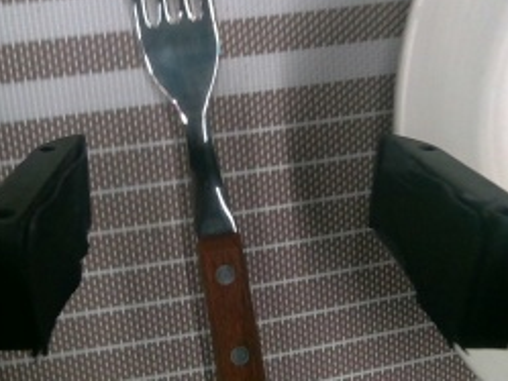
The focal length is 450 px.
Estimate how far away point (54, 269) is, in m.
0.077
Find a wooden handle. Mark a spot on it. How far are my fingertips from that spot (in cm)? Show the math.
Where the fingertips would meet: pixel (226, 162), depth ≈ 11.2 cm
Wooden handle: pixel (231, 324), depth ≈ 13.3 cm
Ahead = object depth - fingertip depth = 13.3 - 11.2 = 2.1 cm
Right of the fingertips ≈ 0.3 cm
Down from the fingertips ≈ 5.0 cm
Total distance = √(ahead² + right² + down²) = √(2.1² + 0.3² + 5.0²) = 5.4 cm
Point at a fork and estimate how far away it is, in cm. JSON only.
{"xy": [178, 35], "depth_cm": 13.1}
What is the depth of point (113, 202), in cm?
13.6
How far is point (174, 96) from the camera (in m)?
0.133
